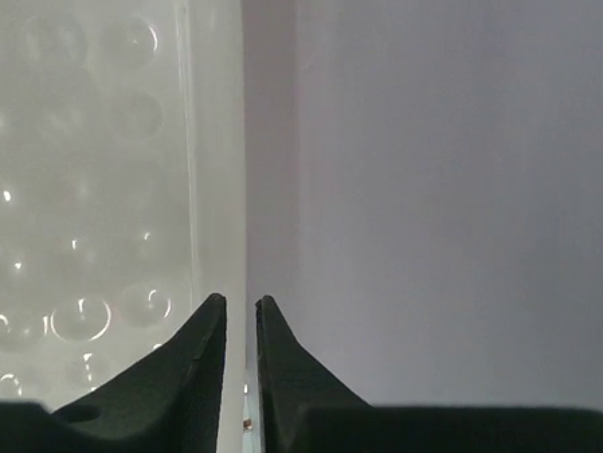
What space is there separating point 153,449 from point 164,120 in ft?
0.480

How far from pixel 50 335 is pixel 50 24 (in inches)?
3.98

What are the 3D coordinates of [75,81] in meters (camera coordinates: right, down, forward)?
(-0.070, -0.045, 0.176)

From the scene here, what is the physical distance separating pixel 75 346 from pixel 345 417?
18.4 centimetres

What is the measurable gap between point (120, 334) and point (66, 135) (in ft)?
0.238

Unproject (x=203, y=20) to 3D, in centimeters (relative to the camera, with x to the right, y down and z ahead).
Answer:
(-3.3, -6.8, 19.0)

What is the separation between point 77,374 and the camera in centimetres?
19.7

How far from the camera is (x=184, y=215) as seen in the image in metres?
0.205

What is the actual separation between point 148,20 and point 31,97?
0.142 ft

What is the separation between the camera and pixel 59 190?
0.182m

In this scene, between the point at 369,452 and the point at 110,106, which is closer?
the point at 369,452

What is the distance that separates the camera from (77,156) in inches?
7.13

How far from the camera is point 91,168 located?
0.185 m

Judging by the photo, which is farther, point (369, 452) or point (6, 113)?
point (6, 113)

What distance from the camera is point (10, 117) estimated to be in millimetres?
169

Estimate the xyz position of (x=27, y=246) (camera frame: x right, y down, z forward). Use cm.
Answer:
(-8.9, 0.7, 18.1)

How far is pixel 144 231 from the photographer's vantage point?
7.86 inches

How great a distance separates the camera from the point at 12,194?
0.573 feet

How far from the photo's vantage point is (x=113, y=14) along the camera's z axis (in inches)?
6.90

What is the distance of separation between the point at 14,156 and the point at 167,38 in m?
0.061
